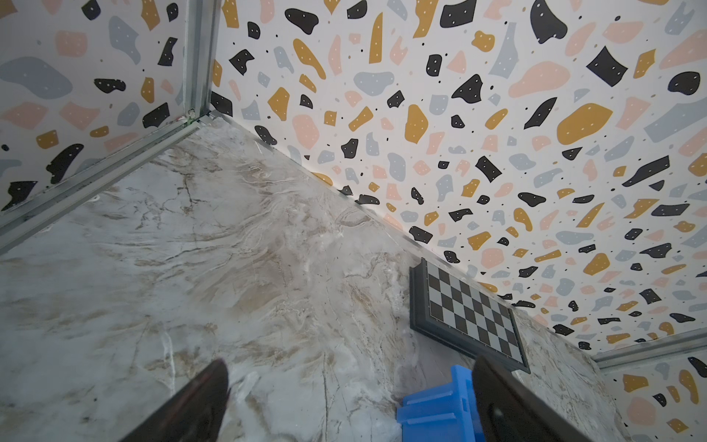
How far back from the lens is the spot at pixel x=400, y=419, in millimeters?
About 315 mm.
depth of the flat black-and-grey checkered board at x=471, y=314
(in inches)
About 18.1 in.
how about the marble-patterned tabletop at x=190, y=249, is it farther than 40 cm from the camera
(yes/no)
No.
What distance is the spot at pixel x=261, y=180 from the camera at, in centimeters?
About 42.8 cm.
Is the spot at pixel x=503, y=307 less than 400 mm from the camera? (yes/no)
No.
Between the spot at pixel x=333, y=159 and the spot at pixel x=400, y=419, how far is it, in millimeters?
About 420 mm.
